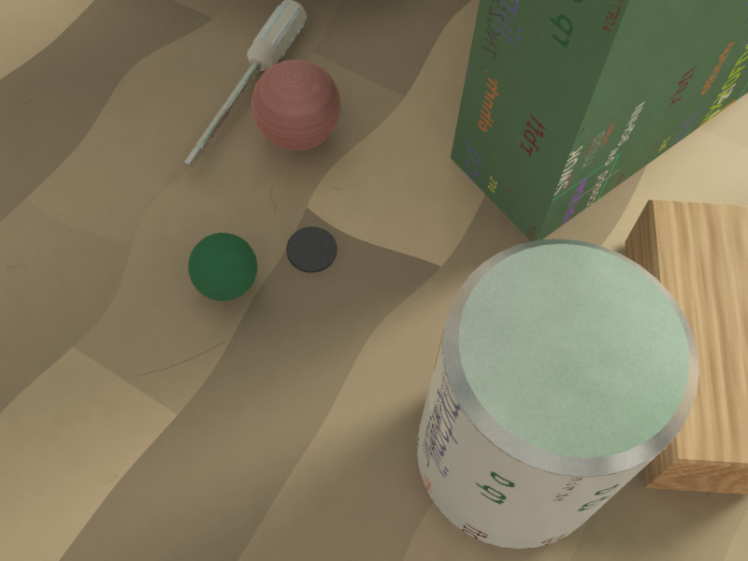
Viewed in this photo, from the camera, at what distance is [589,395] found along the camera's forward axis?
255 millimetres

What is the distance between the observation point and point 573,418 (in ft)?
0.82

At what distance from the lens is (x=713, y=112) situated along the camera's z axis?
43.1cm

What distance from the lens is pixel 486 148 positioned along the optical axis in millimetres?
388

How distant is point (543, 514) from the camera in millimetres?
289

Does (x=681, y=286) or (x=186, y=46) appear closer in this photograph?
(x=681, y=286)

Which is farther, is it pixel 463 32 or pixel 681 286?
pixel 463 32

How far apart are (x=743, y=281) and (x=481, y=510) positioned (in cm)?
14.0

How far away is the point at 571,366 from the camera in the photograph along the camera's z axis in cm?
25.8

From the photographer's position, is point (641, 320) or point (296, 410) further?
point (296, 410)

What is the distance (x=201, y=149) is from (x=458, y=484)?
0.642 feet

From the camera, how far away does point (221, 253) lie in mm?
364

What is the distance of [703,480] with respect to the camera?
13.37 inches

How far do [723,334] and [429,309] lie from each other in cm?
11.6

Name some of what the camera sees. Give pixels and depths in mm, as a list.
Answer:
- screwdriver [259,60]: 430 mm
- ball [296,105]: 389 mm

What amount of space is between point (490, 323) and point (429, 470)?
87 mm

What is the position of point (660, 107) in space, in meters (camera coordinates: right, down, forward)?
(0.115, -0.070, 0.369)

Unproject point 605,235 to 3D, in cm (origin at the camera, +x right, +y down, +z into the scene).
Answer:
(10.3, -2.0, 40.6)
